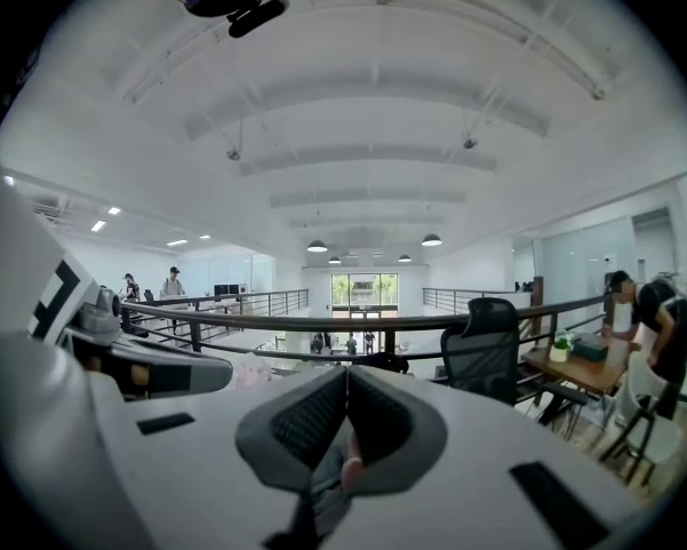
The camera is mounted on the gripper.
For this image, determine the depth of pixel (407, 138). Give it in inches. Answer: Close to 96.5 in.
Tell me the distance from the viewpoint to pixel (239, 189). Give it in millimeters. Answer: Somewhere near 3312 mm.
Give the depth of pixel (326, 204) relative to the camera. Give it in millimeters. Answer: 4415 mm, roughly.
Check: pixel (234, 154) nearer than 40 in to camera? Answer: no
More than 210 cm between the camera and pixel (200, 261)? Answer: yes
